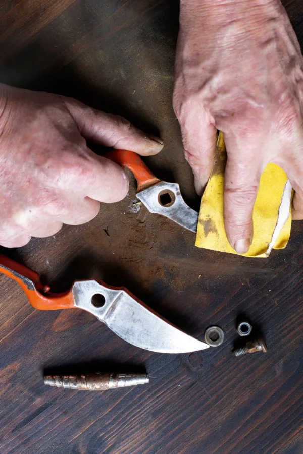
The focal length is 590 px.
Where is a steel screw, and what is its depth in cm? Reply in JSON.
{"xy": [252, 347], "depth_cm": 40.3}
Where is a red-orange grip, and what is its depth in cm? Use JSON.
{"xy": [134, 167], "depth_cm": 39.2}
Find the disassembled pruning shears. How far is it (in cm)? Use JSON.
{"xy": [157, 191], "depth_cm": 39.9}
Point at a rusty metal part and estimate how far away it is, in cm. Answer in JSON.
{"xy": [96, 381], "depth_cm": 40.6}
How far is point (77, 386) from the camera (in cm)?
40.7
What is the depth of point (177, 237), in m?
0.413
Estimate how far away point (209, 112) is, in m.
0.353
